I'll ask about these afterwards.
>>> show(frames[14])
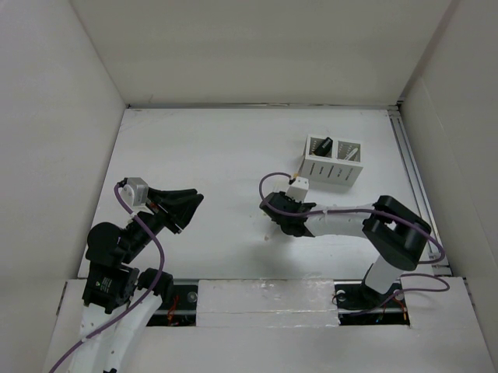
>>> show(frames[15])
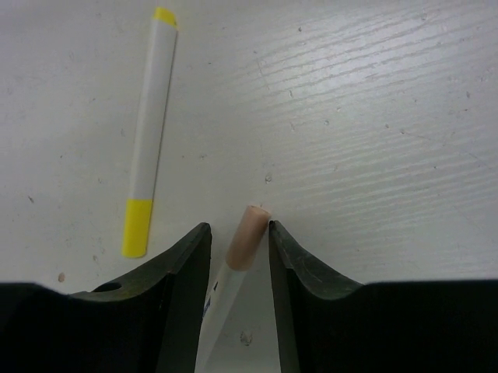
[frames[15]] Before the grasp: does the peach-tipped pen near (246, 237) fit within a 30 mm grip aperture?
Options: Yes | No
Yes

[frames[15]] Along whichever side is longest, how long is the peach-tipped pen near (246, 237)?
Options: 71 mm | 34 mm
34 mm

